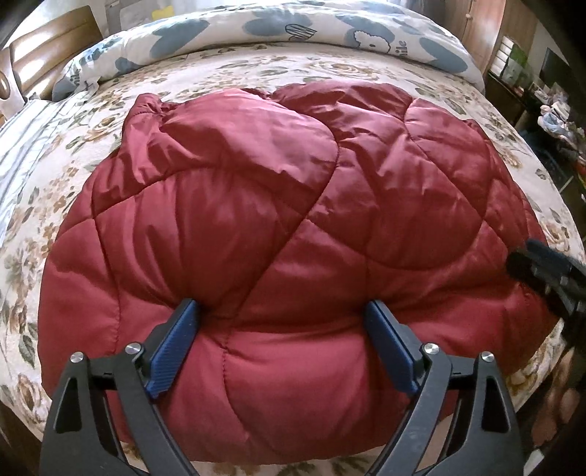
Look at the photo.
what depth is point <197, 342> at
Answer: ~9.9 cm
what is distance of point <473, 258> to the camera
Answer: ~9.5 cm
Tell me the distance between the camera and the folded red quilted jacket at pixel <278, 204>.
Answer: ~11.0 cm
